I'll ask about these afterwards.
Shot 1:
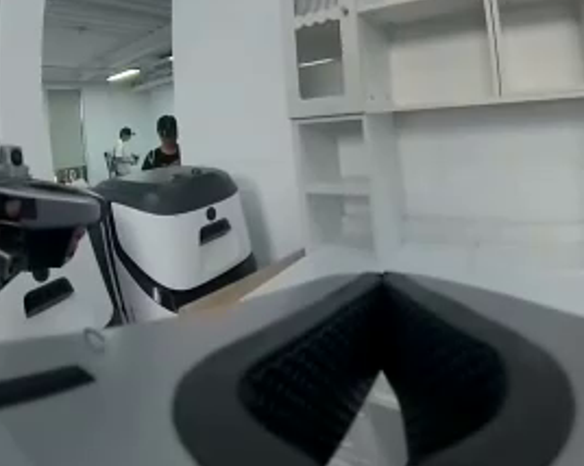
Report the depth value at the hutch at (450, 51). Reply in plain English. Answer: Depth: 86.7 centimeters.
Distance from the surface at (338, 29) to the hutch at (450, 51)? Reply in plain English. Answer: I'd say 38.8 centimeters.
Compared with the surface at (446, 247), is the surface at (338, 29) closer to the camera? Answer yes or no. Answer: Yes
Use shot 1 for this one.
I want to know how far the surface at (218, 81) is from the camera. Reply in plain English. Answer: The surface at (218, 81) sits about 161.4 centimeters away.
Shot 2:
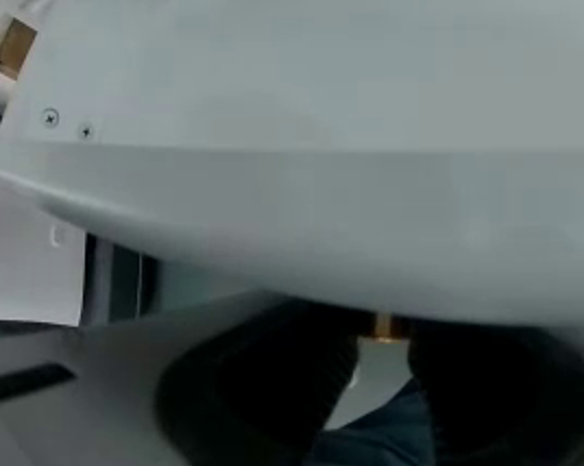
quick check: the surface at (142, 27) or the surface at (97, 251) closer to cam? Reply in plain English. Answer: The nearer one is the surface at (142, 27).
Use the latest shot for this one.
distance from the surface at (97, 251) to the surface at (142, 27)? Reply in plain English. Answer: roughly 97.1 centimeters
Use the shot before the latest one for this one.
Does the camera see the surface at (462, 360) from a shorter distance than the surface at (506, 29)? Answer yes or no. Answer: Yes
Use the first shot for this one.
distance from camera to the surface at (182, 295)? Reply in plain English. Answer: It's roughly 131.8 centimeters from the lens.
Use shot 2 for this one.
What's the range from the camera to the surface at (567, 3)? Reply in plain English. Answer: Depth: 8.5 centimeters.
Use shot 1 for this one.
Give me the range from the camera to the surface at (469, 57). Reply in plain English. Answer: The surface at (469, 57) sits about 83.6 centimeters away.
